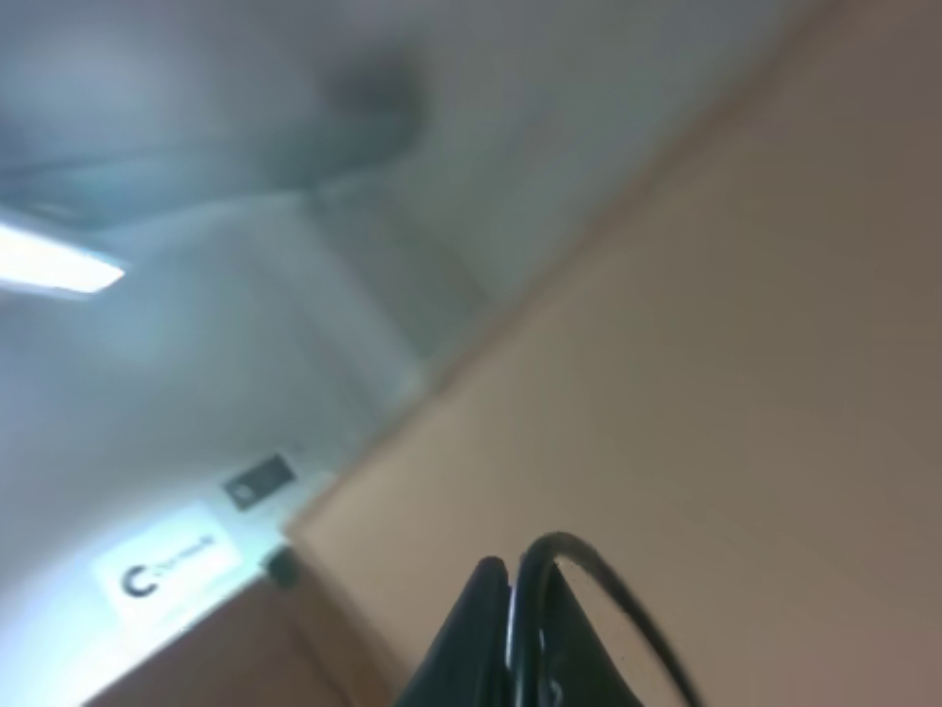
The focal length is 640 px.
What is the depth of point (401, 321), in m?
2.01
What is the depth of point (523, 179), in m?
1.74
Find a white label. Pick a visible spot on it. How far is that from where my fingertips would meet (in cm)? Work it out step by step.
Where the fingertips would meet: at (518, 585), depth ~ 9.5 cm
White label: at (154, 572), depth ~ 140.0 cm
Ahead = object depth - fingertip depth = 140.0 - 9.5 = 130.5 cm
Right of the fingertips ~ -81.1 cm
Down from the fingertips ~ 45.4 cm
Straight-line distance = sqrt(ahead**2 + right**2 + down**2) = sqrt(130.5**2 + (-81.1)**2 + 45.4**2) = 160.2 cm
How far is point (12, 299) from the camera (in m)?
1.46
